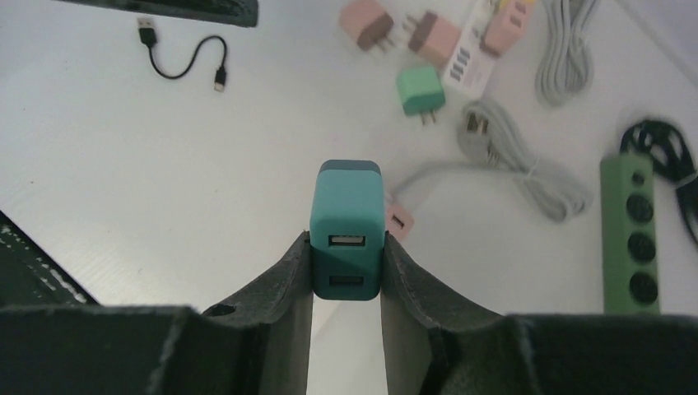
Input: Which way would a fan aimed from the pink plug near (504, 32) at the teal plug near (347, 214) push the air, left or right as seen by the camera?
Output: left
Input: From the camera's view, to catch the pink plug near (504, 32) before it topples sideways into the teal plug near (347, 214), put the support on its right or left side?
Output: left
